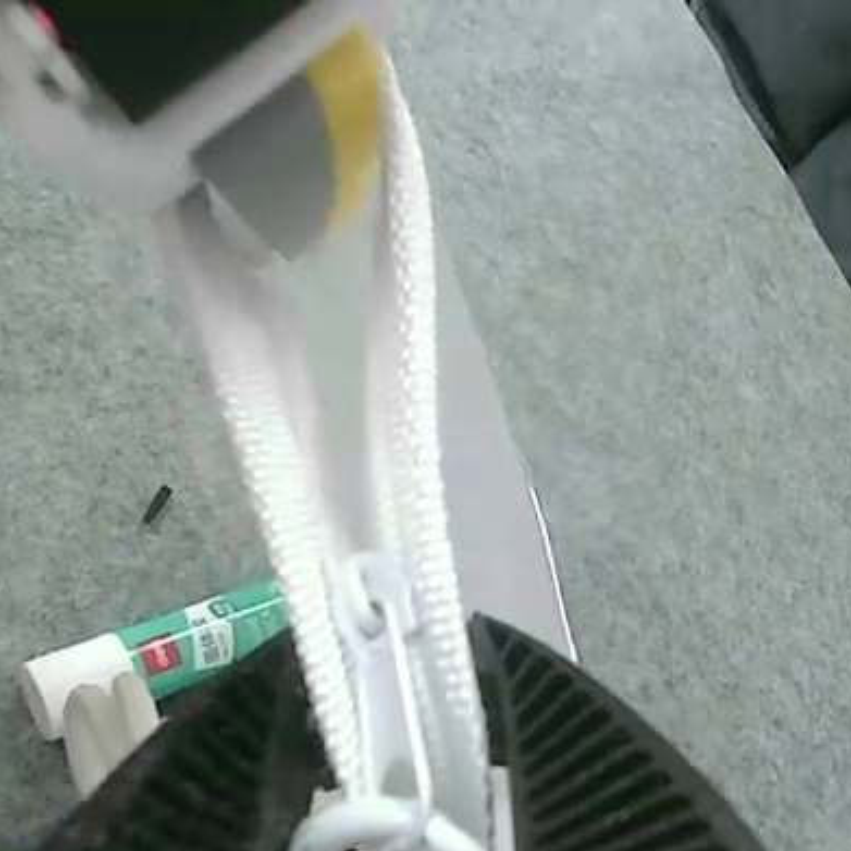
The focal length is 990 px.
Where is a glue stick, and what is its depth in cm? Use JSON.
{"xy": [199, 640], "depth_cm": 24.7}
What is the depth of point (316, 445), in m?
0.115
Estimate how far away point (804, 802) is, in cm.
34.4
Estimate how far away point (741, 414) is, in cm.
41.0
